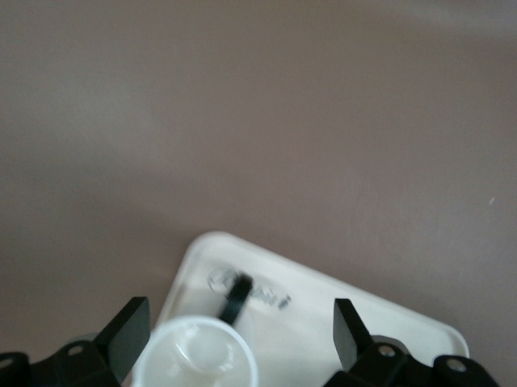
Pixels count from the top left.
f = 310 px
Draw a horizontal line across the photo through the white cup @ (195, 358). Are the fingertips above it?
Yes.

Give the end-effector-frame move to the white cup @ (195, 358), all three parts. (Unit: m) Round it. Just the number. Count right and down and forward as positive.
-0.06, 0.12, 0.15

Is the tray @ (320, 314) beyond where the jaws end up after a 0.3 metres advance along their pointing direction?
No.

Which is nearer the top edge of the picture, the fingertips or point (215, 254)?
Point (215, 254).

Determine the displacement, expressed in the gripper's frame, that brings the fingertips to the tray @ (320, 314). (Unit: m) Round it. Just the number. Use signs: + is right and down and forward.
0.07, 0.07, 0.15

